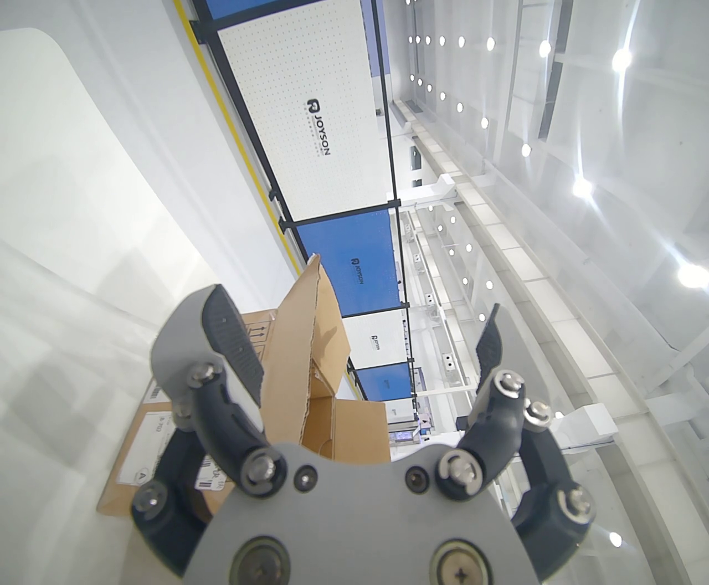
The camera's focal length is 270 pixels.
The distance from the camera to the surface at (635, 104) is 2985 millimeters.
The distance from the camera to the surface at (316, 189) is 2424 millimeters.
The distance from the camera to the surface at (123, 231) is 322 millimeters.
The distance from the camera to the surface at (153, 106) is 1176 millimeters.
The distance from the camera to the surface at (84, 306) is 266 millimeters.
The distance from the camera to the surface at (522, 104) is 4820 millimeters.
